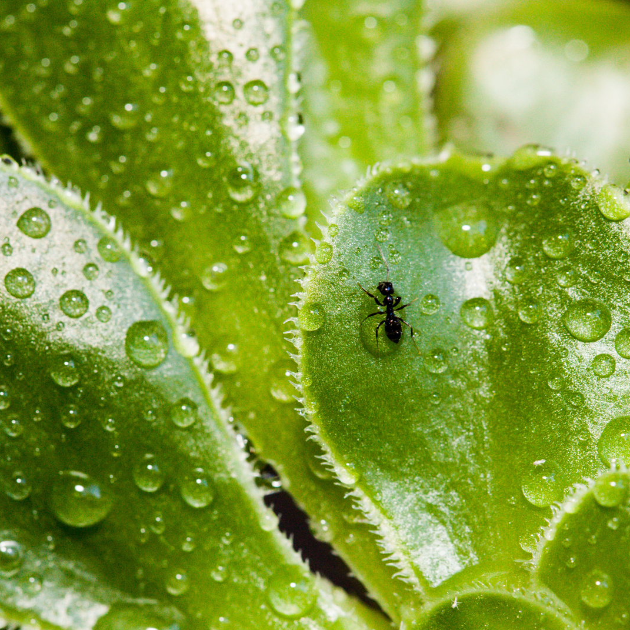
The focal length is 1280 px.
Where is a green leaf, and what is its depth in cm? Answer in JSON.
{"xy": [479, 352], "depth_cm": 5.1}
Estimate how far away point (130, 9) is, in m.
0.056
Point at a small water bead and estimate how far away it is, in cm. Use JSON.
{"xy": [80, 500], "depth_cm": 5.2}
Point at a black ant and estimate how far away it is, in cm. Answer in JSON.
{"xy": [389, 307], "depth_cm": 5.0}
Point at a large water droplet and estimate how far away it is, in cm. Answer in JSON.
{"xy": [467, 229], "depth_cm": 5.0}
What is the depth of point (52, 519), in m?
0.052
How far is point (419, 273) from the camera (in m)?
0.050
